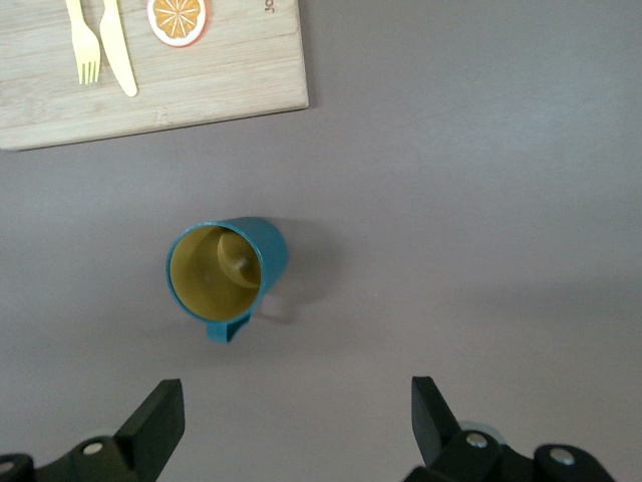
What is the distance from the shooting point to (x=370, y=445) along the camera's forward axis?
404mm

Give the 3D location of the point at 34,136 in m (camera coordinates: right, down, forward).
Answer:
(-0.292, -0.107, 0.388)

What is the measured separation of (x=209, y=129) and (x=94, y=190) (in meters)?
0.14

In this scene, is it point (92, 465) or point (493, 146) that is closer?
point (92, 465)

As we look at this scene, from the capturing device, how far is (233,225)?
0.962ft

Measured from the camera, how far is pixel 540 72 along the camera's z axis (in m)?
0.34

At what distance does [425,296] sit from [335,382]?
0.13 m

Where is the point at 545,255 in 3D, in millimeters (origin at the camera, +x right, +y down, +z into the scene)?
(205, 12, 357)

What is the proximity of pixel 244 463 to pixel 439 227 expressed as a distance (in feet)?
1.08

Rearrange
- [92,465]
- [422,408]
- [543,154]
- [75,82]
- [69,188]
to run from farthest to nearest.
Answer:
[69,188] > [75,82] > [543,154] > [422,408] > [92,465]

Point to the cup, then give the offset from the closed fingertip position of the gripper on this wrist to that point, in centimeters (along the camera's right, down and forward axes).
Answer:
(229, 269), offset (-8.4, -3.3, 22.6)

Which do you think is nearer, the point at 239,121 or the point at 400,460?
the point at 239,121

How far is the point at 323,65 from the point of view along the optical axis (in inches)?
14.15

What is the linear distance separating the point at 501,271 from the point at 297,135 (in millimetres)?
232

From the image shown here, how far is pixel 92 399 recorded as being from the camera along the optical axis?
1.436 feet

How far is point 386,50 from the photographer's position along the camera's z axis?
351mm

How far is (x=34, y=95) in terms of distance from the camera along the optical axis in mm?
380

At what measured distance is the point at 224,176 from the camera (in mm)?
385
